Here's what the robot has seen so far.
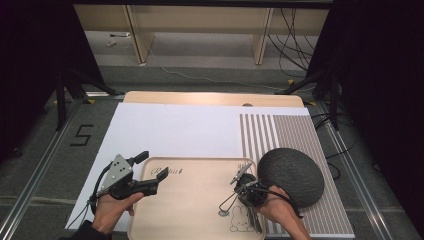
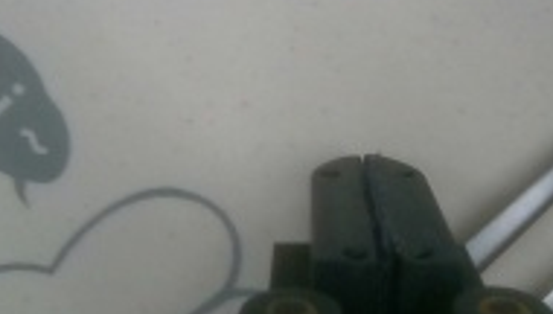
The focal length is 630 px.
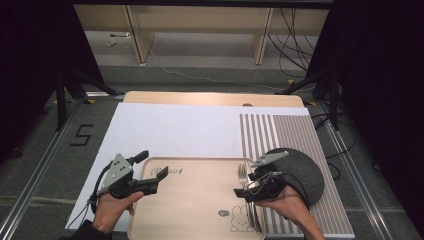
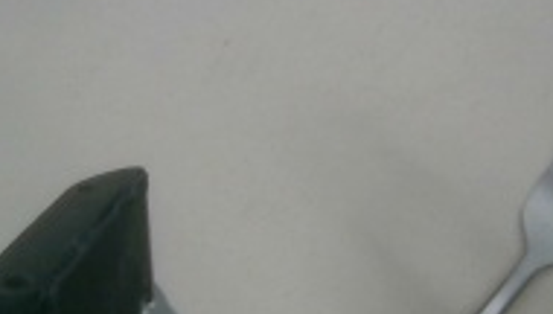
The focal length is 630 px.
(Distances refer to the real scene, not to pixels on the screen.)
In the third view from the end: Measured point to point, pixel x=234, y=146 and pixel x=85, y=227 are 3 cm apart.
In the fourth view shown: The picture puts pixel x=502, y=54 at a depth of 19 cm.
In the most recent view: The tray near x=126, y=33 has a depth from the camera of 22 cm.
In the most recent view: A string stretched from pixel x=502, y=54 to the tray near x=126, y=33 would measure 13 cm.
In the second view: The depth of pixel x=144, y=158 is 11 cm.
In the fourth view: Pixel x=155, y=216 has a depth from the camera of 19 cm.
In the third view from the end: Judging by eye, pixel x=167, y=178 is 11 cm from the camera.
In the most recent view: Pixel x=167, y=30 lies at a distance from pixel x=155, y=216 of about 7 cm.
